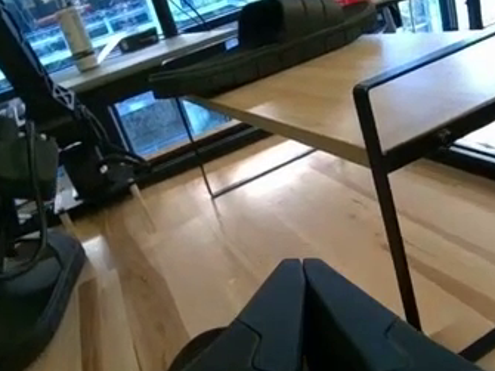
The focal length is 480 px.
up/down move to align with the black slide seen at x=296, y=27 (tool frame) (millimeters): up: 47
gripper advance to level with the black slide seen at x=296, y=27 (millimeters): 407
